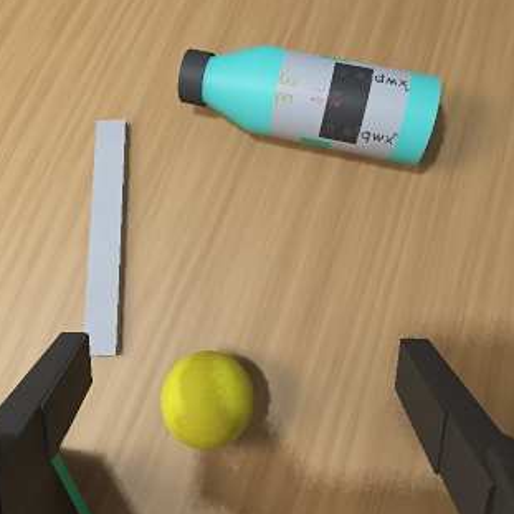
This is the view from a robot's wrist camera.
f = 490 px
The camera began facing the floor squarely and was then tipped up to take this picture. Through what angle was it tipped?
13 degrees
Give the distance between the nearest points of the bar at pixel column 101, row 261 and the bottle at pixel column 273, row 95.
0.037 meters
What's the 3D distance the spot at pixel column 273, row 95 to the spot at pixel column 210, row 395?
0.147 meters
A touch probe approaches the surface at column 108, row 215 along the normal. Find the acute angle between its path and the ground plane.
90 degrees
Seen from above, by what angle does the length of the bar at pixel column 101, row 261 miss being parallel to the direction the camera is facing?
1 degree
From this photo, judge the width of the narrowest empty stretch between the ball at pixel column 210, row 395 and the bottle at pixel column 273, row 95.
0.118 meters
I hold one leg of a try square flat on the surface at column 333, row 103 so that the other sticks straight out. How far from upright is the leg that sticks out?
31 degrees
